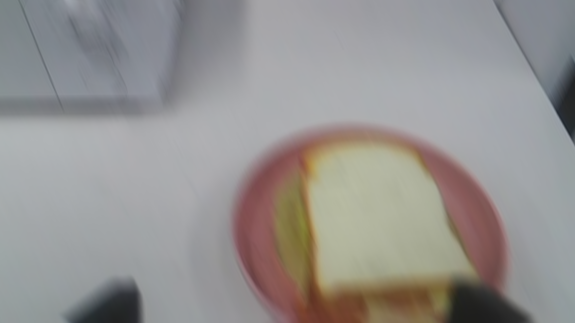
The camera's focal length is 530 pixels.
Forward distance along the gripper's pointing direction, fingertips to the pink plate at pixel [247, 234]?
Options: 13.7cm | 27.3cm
27.3cm
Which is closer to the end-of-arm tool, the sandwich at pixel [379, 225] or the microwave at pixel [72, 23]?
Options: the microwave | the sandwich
the sandwich
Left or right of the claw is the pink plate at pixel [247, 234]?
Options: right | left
left
